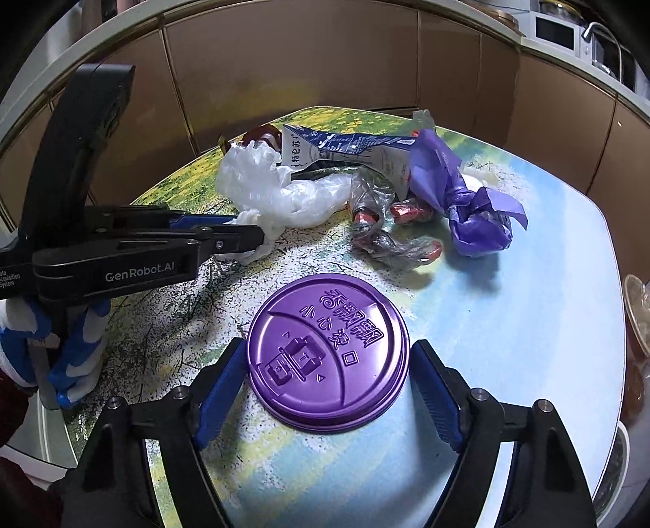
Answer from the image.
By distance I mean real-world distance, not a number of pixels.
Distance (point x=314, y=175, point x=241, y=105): 33 centimeters.
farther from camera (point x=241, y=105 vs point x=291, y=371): Point x=241, y=105.
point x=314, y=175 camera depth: 22 centimeters.
